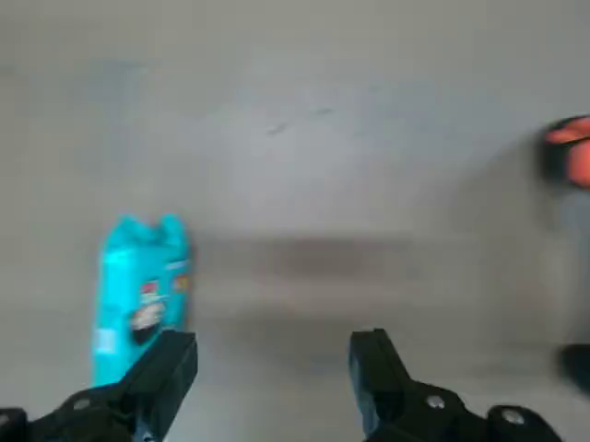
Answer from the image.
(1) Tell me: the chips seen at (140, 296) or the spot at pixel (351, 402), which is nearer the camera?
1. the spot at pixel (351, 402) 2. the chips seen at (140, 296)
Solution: 2.
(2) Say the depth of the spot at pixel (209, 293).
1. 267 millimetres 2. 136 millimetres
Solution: 1.
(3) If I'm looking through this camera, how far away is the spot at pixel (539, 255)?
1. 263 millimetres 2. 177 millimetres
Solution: 1.
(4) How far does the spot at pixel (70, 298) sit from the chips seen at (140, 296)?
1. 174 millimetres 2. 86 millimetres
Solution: 2.
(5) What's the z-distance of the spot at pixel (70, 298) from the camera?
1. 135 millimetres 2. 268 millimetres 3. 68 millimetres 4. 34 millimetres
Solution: 2.
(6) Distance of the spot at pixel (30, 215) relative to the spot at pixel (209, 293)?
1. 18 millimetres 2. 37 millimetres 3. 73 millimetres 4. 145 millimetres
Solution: 4.
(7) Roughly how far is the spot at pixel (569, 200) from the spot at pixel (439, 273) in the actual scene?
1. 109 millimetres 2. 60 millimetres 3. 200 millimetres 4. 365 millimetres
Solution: 1.
